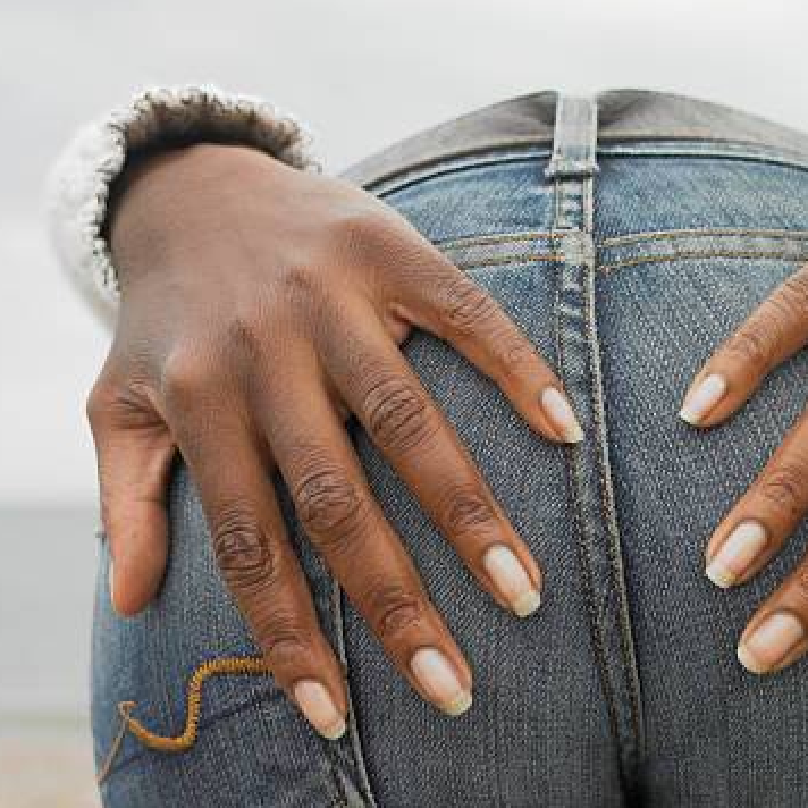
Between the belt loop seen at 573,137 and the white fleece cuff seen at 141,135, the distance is 0.148 m.
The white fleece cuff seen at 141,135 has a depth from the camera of 0.619 m.
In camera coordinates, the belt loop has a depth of 0.619 m.
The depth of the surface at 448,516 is 0.560 m.
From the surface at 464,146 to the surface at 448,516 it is 0.156 m.
